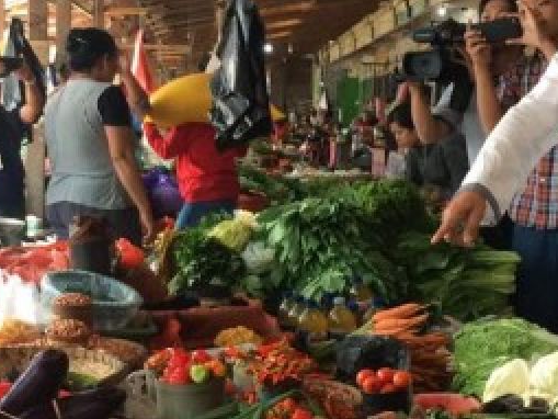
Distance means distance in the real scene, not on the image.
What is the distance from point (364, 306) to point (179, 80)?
262cm

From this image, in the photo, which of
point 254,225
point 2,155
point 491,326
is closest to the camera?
point 491,326

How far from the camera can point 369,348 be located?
9.96ft

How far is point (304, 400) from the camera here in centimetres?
237

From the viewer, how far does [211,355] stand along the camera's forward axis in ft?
8.71

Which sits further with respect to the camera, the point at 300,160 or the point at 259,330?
the point at 300,160

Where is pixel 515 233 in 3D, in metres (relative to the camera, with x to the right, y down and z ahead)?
(1.13, 0.11, 4.52)

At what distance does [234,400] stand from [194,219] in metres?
3.86

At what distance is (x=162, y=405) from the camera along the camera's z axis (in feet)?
7.78

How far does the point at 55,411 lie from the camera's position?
6.09ft

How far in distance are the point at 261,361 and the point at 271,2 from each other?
17073mm

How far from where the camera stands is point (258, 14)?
5.75 m

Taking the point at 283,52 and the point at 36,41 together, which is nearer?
the point at 36,41

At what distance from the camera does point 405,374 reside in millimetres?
2597

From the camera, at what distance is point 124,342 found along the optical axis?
294cm

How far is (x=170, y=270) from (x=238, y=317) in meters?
0.82

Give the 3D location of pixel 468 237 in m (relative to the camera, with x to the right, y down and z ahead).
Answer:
(0.52, 0.08, 2.61)

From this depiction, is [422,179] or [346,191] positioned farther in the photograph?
[422,179]

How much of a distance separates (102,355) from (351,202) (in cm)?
237

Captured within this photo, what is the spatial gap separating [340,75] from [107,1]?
16754 mm

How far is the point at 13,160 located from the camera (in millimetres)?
6399

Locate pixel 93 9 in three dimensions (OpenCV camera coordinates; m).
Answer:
(-1.96, -2.11, 10.01)

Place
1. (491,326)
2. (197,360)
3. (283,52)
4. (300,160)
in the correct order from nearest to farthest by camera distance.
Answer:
(197,360)
(491,326)
(300,160)
(283,52)
